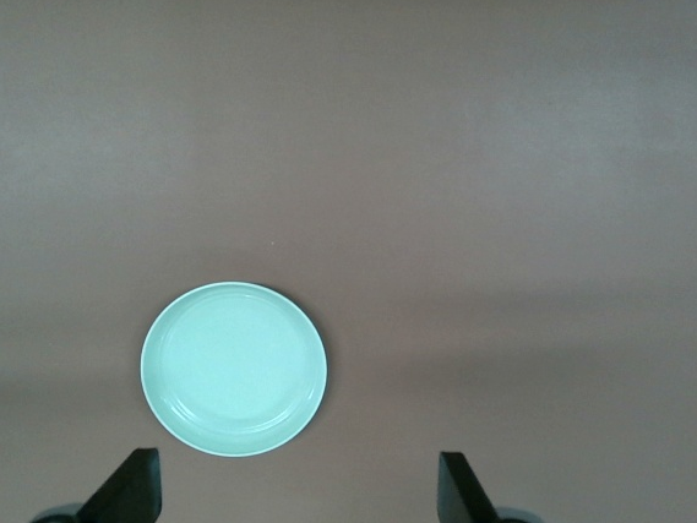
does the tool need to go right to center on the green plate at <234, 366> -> nope
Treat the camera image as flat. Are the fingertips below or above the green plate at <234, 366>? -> below
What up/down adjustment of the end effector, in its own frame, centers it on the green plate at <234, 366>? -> 6.9 cm down
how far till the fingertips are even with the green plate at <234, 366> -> 36.5 cm
